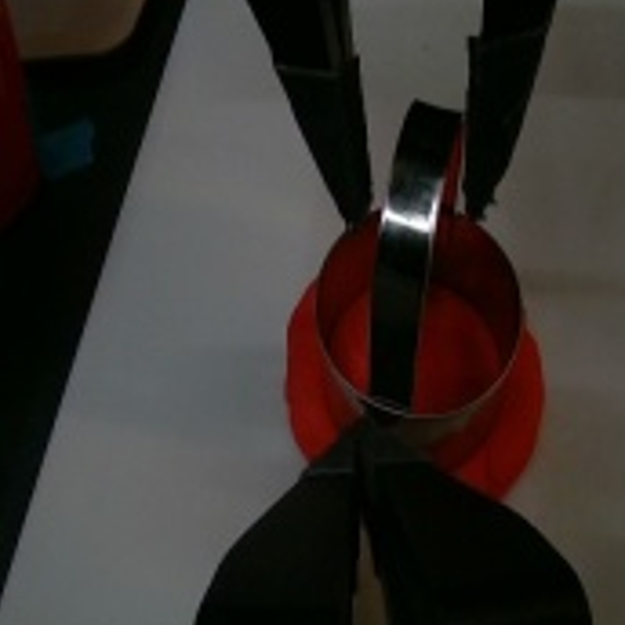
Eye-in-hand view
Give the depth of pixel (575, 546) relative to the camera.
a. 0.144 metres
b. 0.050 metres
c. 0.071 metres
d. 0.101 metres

a.

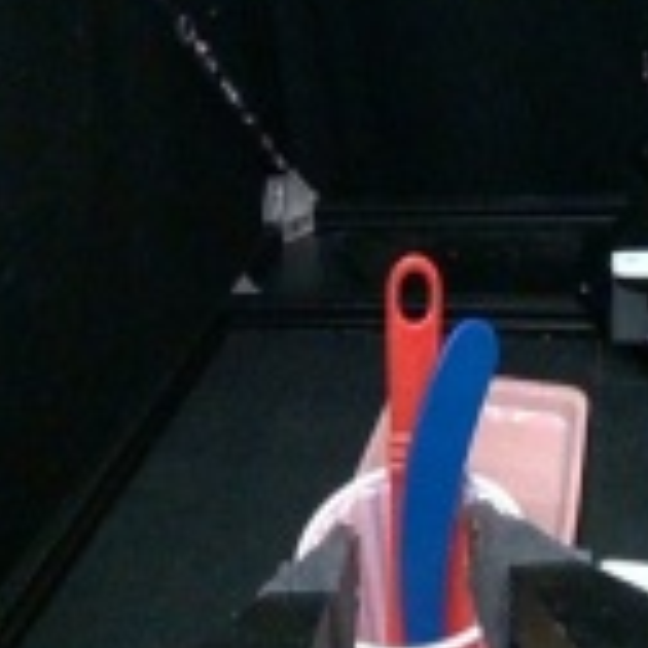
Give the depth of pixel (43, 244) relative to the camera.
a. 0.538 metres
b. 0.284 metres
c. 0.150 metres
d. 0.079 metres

a.

